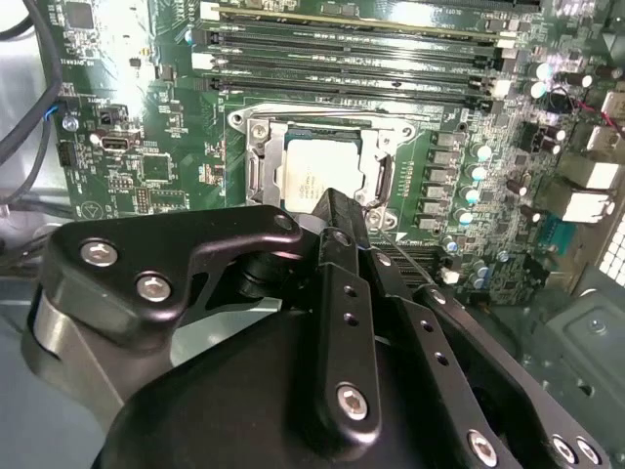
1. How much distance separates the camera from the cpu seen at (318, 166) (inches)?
8.5 inches
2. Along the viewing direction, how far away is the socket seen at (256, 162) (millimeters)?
216 millimeters
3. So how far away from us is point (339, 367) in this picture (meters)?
0.069 meters
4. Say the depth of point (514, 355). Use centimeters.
23.1 centimeters
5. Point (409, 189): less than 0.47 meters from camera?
Yes
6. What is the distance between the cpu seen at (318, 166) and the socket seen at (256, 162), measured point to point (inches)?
1.4 inches
